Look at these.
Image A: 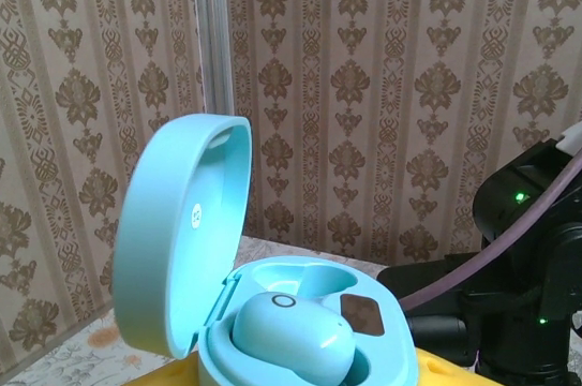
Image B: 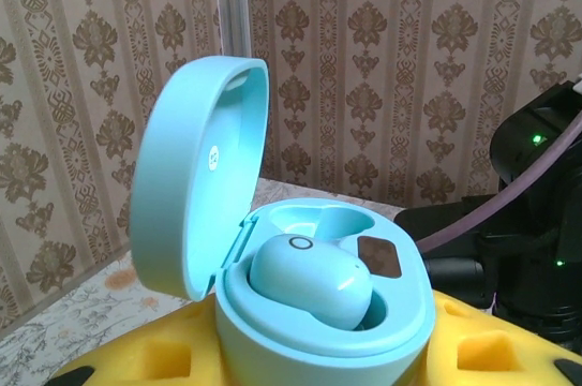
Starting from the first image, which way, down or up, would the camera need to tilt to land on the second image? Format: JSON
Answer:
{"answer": "down"}
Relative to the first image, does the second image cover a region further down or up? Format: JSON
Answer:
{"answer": "down"}
